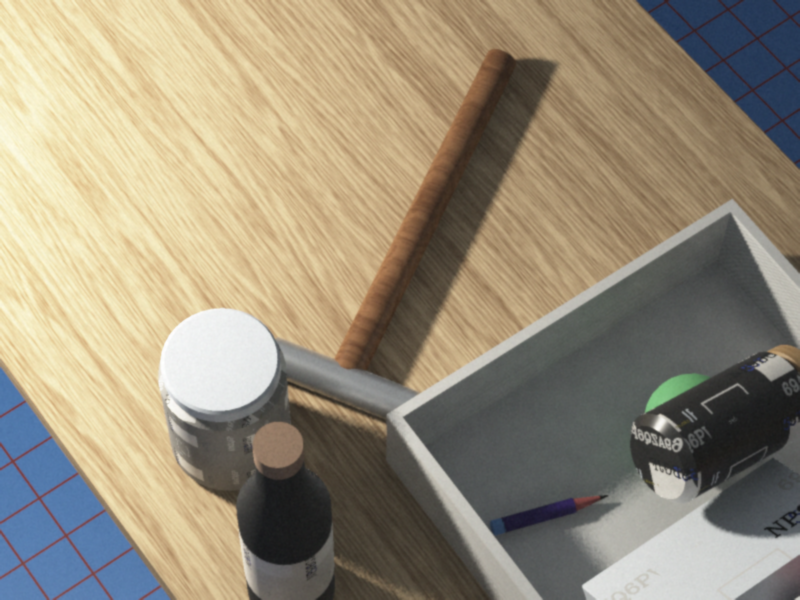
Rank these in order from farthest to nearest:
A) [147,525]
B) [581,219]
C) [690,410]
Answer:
[581,219]
[147,525]
[690,410]

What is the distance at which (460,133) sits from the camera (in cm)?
164.5

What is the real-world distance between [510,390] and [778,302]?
20.2cm

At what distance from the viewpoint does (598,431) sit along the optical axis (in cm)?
155.3

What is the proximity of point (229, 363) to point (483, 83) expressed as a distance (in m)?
0.353

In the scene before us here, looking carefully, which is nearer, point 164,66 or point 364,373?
point 364,373

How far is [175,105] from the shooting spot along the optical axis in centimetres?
168.5

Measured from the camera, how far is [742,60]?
8.616ft

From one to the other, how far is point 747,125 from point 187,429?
0.517m

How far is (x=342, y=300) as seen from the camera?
160.5 cm

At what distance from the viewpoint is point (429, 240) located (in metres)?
1.613

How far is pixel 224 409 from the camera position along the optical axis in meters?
1.425

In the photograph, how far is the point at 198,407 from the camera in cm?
142.6

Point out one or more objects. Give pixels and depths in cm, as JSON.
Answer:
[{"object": "hammer", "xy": [401, 261], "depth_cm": 159.2}, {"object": "jar", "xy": [221, 394], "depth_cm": 143.0}]

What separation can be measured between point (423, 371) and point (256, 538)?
0.852ft

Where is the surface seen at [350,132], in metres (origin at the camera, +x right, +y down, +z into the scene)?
(-0.038, -0.128, 1.675)

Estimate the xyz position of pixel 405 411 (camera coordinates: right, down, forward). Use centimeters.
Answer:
(0.4, 7.5, 147.9)

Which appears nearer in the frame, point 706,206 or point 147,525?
point 147,525
